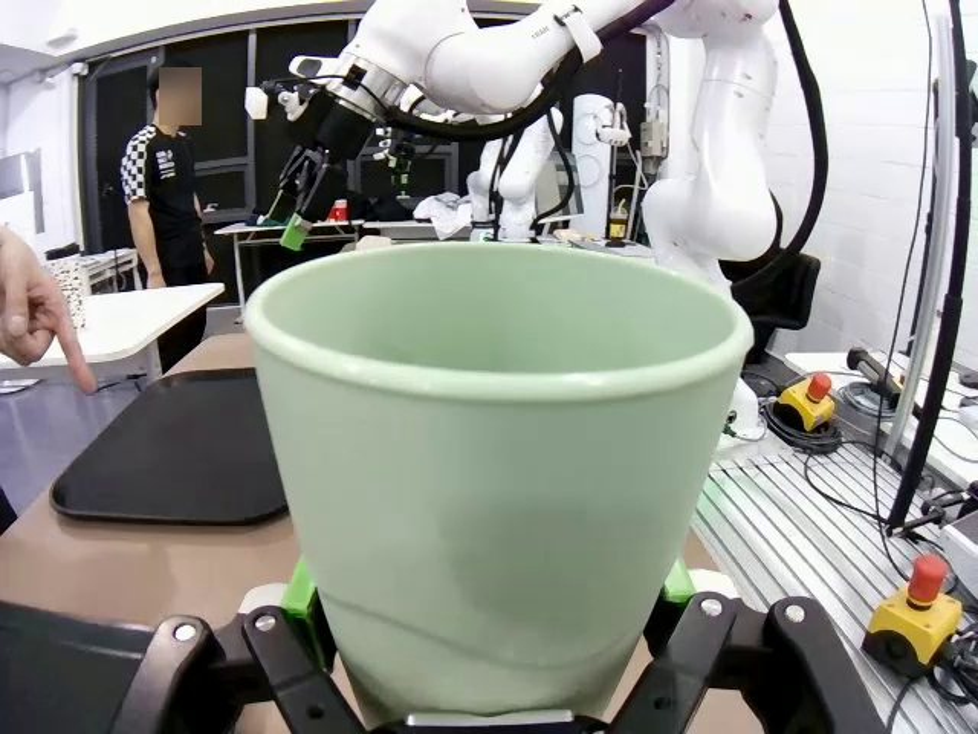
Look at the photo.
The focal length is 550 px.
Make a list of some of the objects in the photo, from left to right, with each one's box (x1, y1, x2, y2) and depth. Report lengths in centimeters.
1. white table: [0, 284, 225, 379], 89.8 cm
2. black tray: [50, 370, 287, 526], 50.9 cm
3. white table: [215, 220, 365, 313], 406.6 cm
4. white table: [364, 220, 472, 242], 377.9 cm
5. white cloth: [414, 193, 472, 240], 366.6 cm
6. white table: [692, 445, 978, 734], 63.1 cm
7. black chair: [721, 249, 822, 364], 245.2 cm
8. white table: [785, 352, 978, 488], 69.6 cm

